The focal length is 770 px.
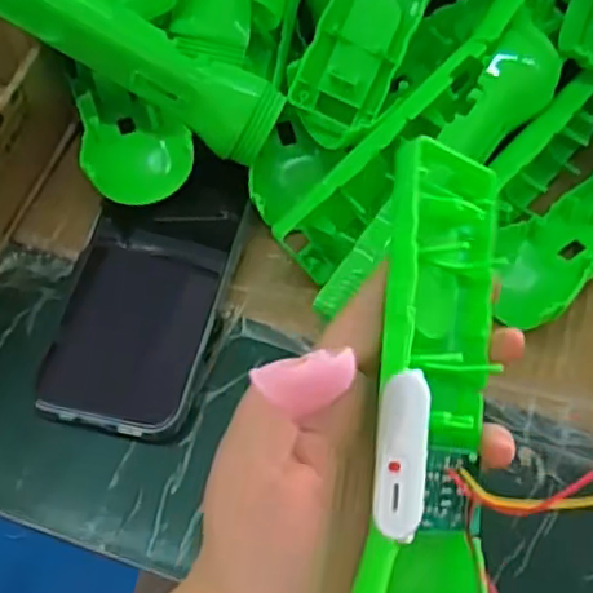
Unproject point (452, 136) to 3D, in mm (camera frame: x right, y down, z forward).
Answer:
(71, -72, 350)

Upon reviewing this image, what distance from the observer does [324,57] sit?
0.369m

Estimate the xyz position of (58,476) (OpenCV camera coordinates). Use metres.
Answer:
(-0.105, 0.080, 0.340)

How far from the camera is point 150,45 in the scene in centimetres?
35.0

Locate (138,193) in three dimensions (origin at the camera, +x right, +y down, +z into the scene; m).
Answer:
(-0.075, -0.049, 0.378)

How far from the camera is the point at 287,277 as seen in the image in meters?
0.388

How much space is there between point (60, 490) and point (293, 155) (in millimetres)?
197

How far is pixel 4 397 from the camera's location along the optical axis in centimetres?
36.0

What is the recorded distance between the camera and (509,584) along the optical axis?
308mm

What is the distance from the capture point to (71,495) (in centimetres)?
33.6

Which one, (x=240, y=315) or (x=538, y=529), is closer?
(x=538, y=529)

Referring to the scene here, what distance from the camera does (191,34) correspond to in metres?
0.371

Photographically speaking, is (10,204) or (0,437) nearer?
(0,437)

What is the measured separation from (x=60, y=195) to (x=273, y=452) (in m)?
0.240

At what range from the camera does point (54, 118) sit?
0.407 meters

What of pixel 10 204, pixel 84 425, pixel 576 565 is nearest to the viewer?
pixel 576 565

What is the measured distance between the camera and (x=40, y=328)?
374 millimetres

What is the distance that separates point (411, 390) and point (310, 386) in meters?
0.032

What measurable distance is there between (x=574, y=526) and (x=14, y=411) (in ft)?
0.834

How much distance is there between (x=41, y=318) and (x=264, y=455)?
200 millimetres

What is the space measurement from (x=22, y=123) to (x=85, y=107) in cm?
3.6

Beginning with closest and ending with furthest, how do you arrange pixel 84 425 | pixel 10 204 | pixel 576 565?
pixel 576 565, pixel 84 425, pixel 10 204

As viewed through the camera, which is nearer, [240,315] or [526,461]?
[526,461]
